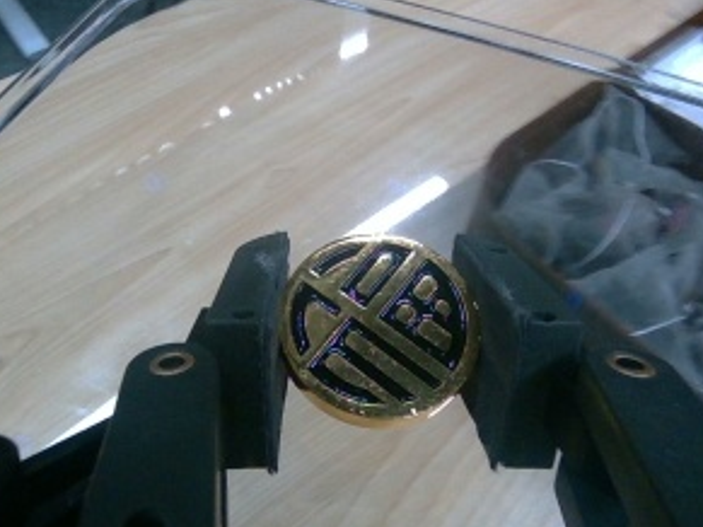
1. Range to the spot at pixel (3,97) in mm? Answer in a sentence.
In this image, the depth of the spot at pixel (3,97) is roughly 326mm.
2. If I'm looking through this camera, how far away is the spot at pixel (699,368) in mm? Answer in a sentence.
The estimated depth of the spot at pixel (699,368) from the camera is 190mm.
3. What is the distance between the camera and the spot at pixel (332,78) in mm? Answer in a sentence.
The spot at pixel (332,78) sits 344mm from the camera.
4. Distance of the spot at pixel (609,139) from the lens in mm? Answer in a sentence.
Looking through the camera, the spot at pixel (609,139) is about 248mm away.
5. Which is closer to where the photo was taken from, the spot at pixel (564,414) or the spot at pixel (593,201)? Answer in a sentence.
Between the spot at pixel (564,414) and the spot at pixel (593,201), the one that comes first in depth is the spot at pixel (564,414).
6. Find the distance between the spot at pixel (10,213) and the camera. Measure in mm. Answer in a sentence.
The camera sees the spot at pixel (10,213) at a depth of 274mm.
